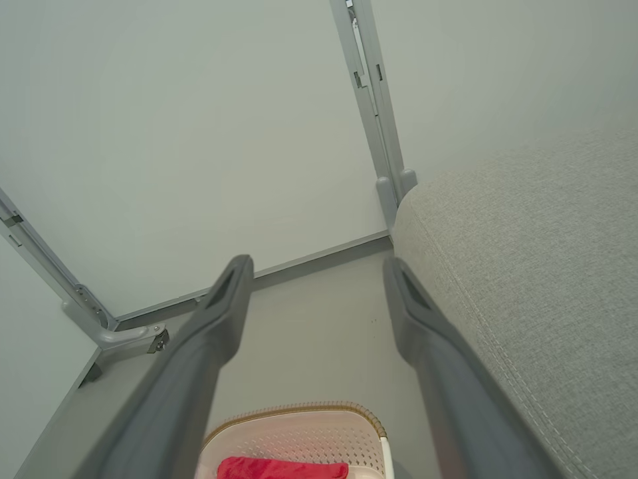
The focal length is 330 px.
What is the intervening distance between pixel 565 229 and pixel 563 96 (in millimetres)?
674

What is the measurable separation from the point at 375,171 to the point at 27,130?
2.871 feet

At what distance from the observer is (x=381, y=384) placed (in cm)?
63.8

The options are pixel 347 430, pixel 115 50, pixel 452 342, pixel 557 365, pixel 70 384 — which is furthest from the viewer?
pixel 70 384

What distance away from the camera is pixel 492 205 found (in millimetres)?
393

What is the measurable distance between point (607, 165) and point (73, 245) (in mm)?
1168

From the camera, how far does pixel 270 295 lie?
1000 millimetres

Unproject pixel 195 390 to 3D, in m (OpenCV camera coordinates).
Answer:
(-0.026, 0.032, 0.066)

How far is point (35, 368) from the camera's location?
726 mm

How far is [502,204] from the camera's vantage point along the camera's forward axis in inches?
15.21

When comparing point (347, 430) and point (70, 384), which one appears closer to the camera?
point (347, 430)

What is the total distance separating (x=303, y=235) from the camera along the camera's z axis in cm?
93.9

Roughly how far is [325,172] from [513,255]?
59.1 centimetres

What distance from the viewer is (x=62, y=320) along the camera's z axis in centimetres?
83.0

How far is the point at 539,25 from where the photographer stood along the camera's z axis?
706mm

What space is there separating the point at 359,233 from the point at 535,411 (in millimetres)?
735

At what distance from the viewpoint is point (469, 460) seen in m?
0.06

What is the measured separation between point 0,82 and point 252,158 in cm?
60.5

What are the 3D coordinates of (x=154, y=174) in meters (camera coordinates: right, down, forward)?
(-0.428, -0.168, 0.825)

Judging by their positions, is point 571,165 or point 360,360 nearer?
point 571,165

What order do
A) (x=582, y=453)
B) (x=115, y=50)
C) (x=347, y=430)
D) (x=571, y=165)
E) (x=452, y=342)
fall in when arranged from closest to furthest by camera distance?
1. (x=452, y=342)
2. (x=582, y=453)
3. (x=571, y=165)
4. (x=347, y=430)
5. (x=115, y=50)

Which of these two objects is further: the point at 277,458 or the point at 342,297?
the point at 342,297

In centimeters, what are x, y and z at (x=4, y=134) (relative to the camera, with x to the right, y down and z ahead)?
(-77.5, -25.9, 74.3)
